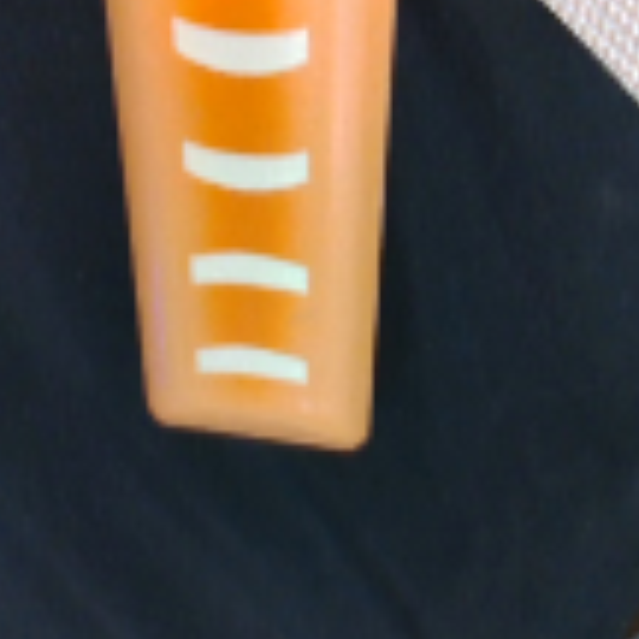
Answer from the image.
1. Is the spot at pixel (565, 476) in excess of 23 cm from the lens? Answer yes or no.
no
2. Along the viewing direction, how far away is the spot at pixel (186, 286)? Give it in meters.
0.119 m
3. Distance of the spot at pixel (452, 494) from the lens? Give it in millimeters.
161 mm
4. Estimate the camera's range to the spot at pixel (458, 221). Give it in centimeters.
13.5 cm
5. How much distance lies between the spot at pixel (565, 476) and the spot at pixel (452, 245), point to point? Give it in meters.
0.053 m
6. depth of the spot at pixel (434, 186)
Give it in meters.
0.132 m
